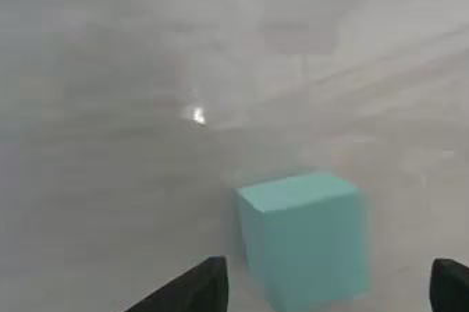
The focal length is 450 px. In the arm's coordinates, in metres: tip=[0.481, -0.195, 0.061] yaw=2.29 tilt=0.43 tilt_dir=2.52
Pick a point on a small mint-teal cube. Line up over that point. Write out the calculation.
Small mint-teal cube: pixel (305, 240)
Spot straight below the gripper: (314, 262)
Offset right in the image ≈ -0.003 m
Offset up in the image ≈ 0.006 m
Image right, in the arm's axes = (cos(yaw), sin(yaw)) = (cos(2.29), sin(2.29)) = (-0.659, 0.752)
Image up, in the arm's axes = (-sin(yaw), cos(yaw)) = (-0.752, -0.659)
Move = offset right × image right + offset up × image up = -0.003 × (-0.659, 0.752) + 0.006 × (-0.752, -0.659) = (-0.003, -0.006) m
New position = tip + move = (0.481, -0.195) + (-0.003, -0.006) = (0.478, -0.201) m
Distance to move = √((-0.003)² + (-0.006)²) = 0.007 m
Lined up already (within 0.02 m)? 0.007 < 0.02, so yes
